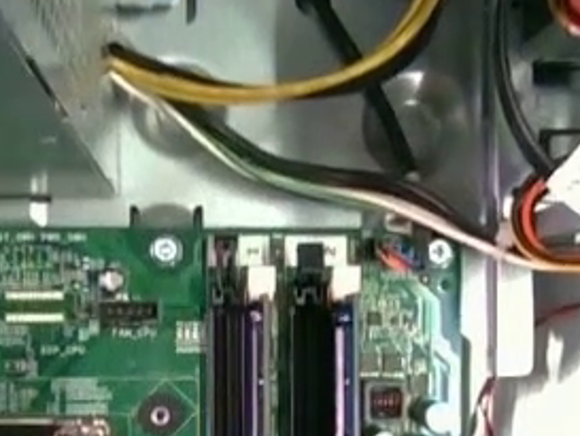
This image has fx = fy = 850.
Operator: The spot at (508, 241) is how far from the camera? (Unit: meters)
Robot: 0.218 m
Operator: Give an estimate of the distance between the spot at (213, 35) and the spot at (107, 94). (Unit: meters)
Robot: 0.044 m
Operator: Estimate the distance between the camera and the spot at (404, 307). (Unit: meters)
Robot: 0.227 m
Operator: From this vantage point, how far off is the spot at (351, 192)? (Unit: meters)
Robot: 0.225 m
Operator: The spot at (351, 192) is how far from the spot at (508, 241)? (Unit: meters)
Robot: 0.042 m
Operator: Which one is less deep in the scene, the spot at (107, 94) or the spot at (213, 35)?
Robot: the spot at (107, 94)
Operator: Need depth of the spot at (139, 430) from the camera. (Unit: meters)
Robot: 0.215 m
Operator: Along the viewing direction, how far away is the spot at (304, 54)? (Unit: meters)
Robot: 0.242 m
